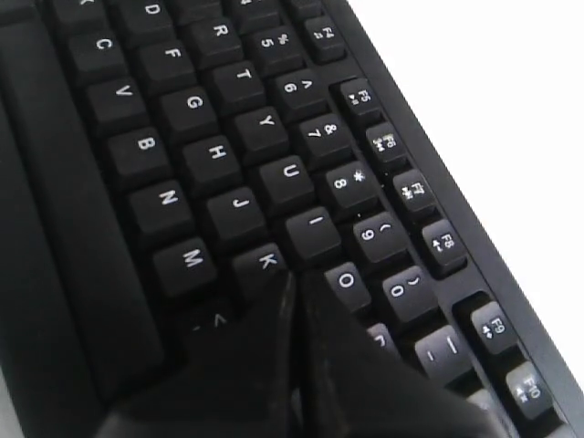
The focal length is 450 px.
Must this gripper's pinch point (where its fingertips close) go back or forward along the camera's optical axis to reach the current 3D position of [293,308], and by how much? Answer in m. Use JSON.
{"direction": "back", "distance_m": 0.024}

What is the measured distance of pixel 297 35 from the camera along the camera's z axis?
16.6cm

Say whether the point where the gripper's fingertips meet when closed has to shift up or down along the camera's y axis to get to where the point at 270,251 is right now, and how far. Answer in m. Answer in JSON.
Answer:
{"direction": "up", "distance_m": 0.019}

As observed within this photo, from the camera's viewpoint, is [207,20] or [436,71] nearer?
[207,20]

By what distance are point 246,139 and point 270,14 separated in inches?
2.06

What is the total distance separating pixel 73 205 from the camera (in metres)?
0.13

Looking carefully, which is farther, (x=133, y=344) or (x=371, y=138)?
(x=371, y=138)

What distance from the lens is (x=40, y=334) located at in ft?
0.38

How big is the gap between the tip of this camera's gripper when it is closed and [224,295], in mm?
23

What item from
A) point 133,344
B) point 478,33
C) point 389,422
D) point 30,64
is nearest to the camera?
point 389,422

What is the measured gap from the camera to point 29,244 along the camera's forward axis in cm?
12.3

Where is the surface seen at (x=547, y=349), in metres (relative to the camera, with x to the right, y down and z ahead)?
(0.079, 0.046, 0.140)

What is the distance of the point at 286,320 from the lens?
8.8 centimetres

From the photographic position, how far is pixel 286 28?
0.16 meters

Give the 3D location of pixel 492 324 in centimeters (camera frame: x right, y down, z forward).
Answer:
(6.1, 3.7, 13.7)

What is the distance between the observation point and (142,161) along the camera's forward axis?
13.4 centimetres

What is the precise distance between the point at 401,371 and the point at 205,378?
0.03 m

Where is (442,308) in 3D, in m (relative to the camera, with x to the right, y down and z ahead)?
(0.046, 0.033, 0.138)

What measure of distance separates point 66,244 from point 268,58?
8.7 centimetres

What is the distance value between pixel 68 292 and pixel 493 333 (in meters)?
0.12

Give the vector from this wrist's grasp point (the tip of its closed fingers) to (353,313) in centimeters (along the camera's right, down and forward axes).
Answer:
(1.6, -0.1, 1.0)

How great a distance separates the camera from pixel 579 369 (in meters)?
0.17

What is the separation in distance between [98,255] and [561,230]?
0.18 m

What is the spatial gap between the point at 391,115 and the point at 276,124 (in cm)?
4.3

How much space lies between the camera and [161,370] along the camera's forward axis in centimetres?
11.6

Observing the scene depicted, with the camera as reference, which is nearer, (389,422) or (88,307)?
(389,422)

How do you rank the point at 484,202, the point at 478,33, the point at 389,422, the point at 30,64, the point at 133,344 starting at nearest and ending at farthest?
the point at 389,422 < the point at 133,344 < the point at 30,64 < the point at 484,202 < the point at 478,33
